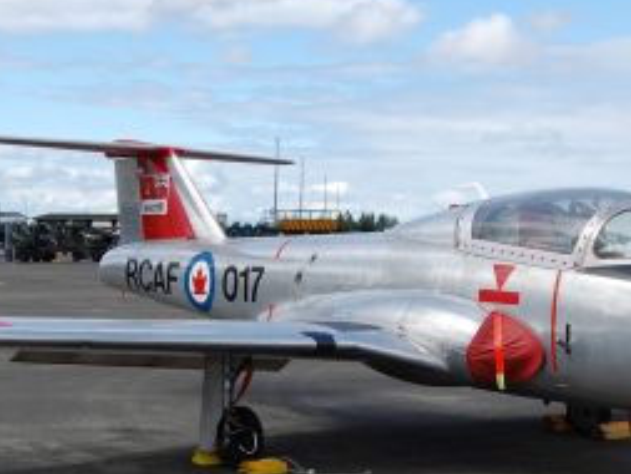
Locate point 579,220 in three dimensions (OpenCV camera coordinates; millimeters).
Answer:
(2067, -126, 9556)

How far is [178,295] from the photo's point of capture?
13853 millimetres

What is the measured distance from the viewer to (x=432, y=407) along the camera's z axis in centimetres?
1390

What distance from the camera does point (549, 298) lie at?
941cm

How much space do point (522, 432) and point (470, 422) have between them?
846 millimetres

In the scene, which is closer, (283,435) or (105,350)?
(105,350)

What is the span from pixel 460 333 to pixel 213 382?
2.06 m

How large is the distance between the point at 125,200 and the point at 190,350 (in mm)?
6728

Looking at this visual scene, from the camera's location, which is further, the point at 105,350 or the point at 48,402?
the point at 48,402

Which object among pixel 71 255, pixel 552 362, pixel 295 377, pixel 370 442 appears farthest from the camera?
pixel 71 255

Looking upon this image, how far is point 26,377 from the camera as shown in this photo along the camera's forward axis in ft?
53.4

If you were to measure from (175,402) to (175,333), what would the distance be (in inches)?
197

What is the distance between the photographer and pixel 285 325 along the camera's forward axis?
33.6ft

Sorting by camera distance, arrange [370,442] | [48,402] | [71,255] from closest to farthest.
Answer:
[370,442], [48,402], [71,255]

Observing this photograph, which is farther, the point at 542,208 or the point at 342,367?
the point at 342,367

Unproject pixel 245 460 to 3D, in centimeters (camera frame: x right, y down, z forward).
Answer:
(-56, 181, 998)

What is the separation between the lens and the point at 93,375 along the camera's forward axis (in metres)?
17.0

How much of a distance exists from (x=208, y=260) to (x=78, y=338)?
15.1 ft

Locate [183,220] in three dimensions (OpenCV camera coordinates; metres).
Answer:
(-1.60, -0.19, 15.07)

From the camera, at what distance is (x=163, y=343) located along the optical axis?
29.5 feet

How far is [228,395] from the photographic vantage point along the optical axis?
10096mm

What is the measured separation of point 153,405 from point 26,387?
2166 mm

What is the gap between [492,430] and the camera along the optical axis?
1219 cm
